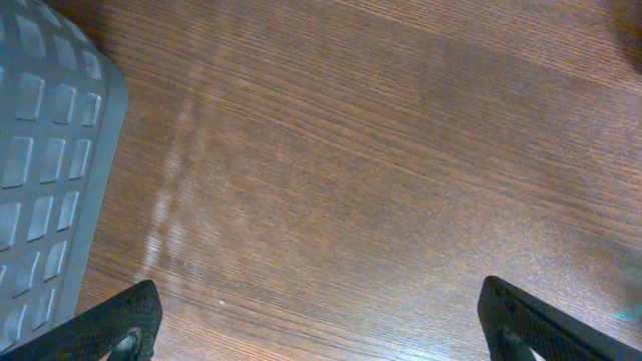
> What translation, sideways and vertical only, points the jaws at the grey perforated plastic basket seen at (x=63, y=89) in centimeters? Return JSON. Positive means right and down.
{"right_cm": -14.7, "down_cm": -3.8}
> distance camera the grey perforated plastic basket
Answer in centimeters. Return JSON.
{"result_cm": 18.4}
